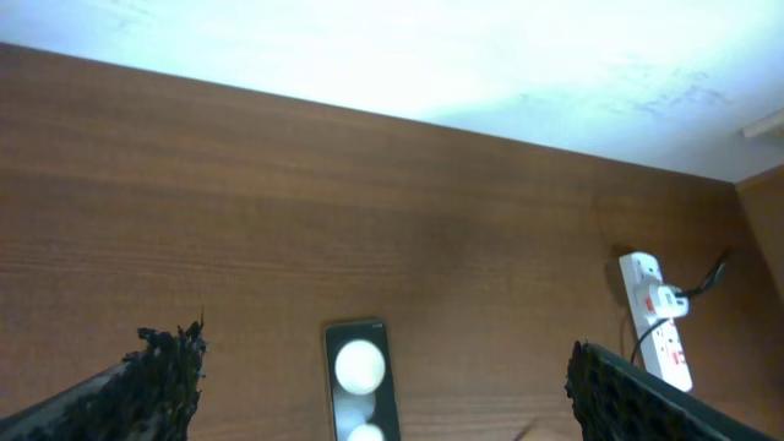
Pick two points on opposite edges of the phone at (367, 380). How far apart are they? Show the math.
Real span ≈ 7.1 cm
Endpoints: (329, 385), (393, 378)
Apparent span = √((393 - 329)² + (385 - 378)²) = 64 px
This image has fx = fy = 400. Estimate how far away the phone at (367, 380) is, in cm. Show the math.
Depth = focal length × real span / apparent span = 400 × 7.1 / 64 = 44.4 cm
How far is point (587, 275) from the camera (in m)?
0.615
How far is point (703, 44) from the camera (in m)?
0.484
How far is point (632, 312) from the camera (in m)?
0.620
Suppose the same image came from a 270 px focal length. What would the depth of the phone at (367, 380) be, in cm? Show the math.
Depth = focal length × real span / apparent span = 270 × 7.1 / 64 = 30.0 cm
